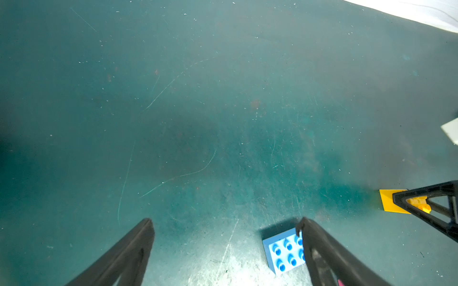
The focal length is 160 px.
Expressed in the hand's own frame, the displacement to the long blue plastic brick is 6.8 centimetres right, 10.9 centimetres down and 5.4 centimetres forward.
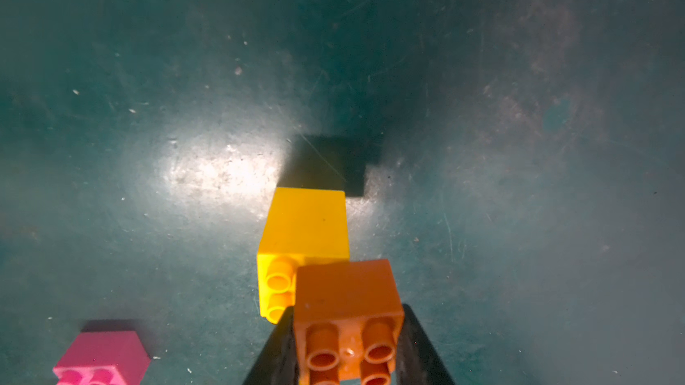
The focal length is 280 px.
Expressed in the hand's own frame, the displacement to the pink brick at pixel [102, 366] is 12.9 centimetres left, 7.0 centimetres down and 2.6 centimetres forward.
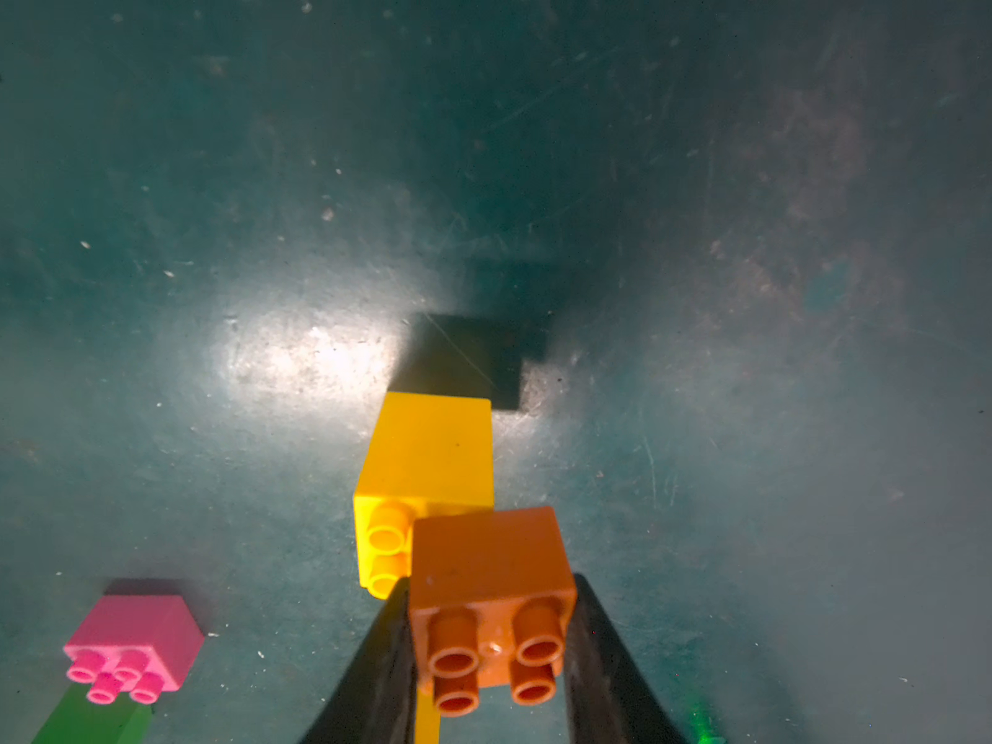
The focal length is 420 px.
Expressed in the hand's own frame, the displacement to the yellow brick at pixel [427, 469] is 1.3 centimetres left, 2.2 centimetres up and 1.7 centimetres forward.
